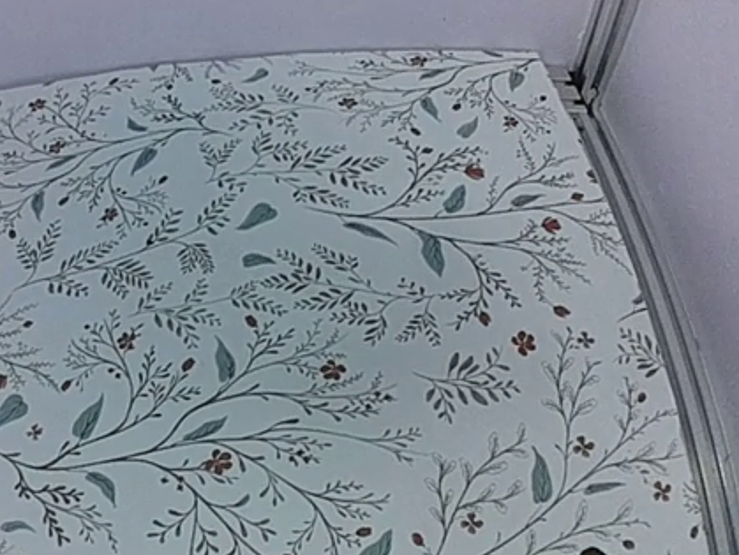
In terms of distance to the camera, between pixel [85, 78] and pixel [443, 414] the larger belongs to pixel [85, 78].
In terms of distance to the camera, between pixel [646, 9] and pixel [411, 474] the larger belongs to pixel [646, 9].
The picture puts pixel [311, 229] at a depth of 0.43 meters.
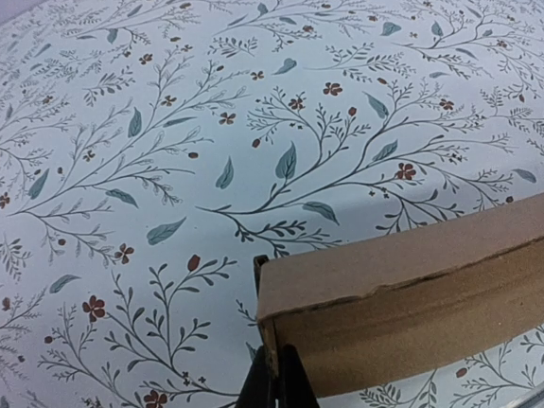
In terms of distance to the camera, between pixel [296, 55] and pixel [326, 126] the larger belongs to pixel [296, 55].
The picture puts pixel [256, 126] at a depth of 0.25 meters.
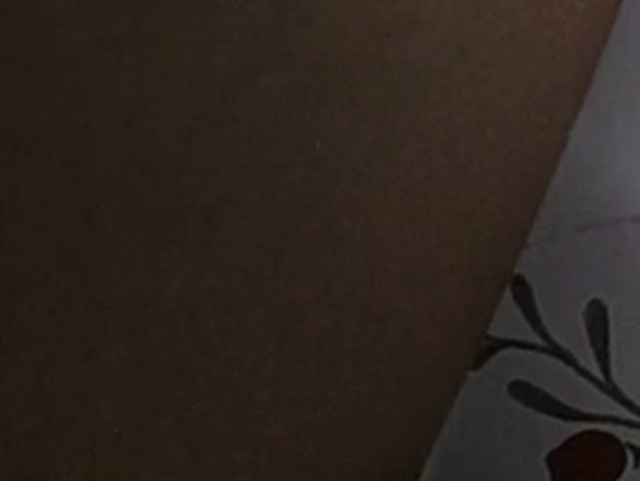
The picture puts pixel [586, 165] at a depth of 0.09 meters.
